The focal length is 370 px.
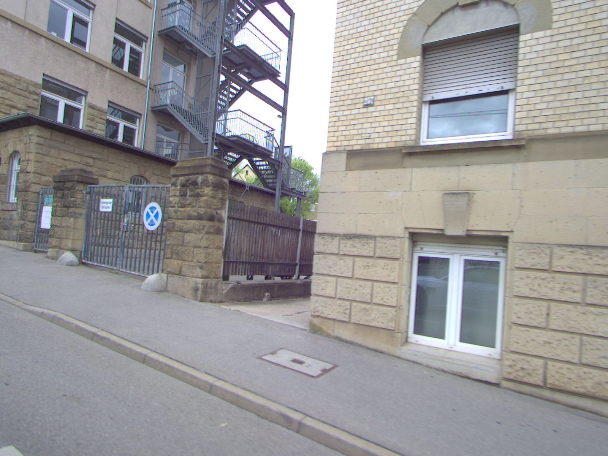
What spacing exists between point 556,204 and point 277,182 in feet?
54.4

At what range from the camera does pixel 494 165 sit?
15.1 feet

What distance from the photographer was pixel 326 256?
5659 millimetres

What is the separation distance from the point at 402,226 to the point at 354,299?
3.94 ft

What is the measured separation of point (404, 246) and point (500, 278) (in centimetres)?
124

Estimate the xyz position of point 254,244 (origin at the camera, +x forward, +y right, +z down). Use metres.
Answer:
(8.47, -1.11, 0.36)

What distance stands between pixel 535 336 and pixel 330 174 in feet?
11.0

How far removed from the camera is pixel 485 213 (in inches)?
182

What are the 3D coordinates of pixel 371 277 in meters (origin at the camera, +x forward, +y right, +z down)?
(5.22, 0.94, 0.67)

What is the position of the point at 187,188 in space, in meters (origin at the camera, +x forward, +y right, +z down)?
(7.37, -2.28, -0.74)

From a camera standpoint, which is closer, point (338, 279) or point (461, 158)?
point (461, 158)

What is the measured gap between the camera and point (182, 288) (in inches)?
282

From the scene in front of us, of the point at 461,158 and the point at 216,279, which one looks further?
the point at 216,279

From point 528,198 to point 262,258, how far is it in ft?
18.8

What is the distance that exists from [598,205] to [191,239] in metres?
6.18

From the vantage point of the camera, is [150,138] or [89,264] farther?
[150,138]

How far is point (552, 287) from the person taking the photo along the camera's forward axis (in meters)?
4.14

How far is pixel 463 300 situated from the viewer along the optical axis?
16.1 ft

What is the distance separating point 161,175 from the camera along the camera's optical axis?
571 inches

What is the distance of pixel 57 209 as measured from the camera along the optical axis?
9.84 m

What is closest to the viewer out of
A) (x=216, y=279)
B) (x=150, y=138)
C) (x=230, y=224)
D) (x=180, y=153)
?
(x=216, y=279)

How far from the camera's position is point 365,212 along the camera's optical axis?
5408 millimetres

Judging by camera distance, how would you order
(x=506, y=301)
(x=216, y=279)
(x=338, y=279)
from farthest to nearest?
(x=216, y=279) → (x=338, y=279) → (x=506, y=301)
